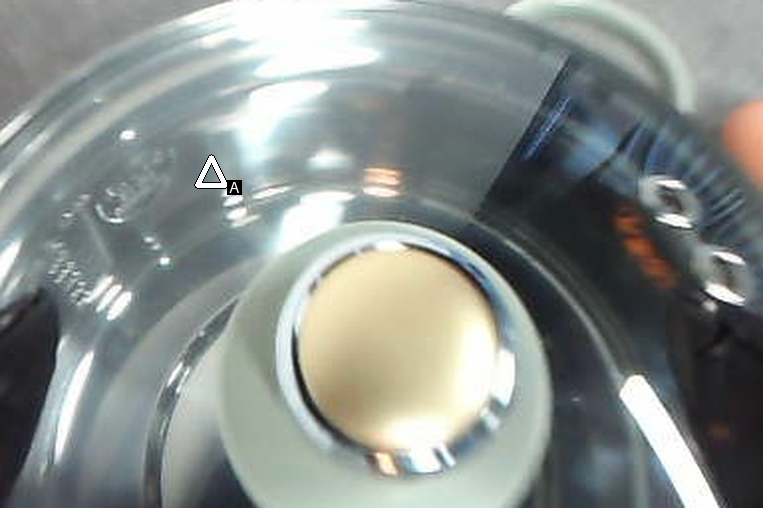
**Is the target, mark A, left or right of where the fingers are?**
left

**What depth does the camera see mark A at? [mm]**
283

